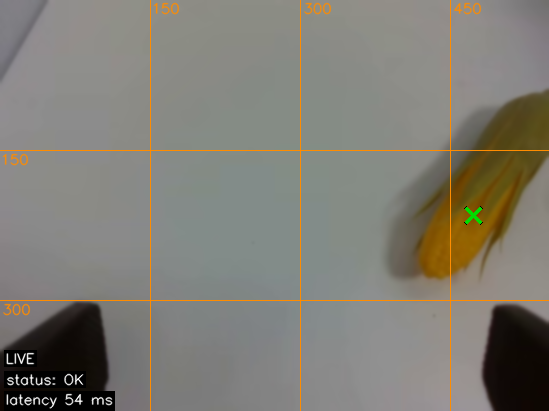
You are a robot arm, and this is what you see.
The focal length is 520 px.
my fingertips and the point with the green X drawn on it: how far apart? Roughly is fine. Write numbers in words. Twenty-six centimetres.
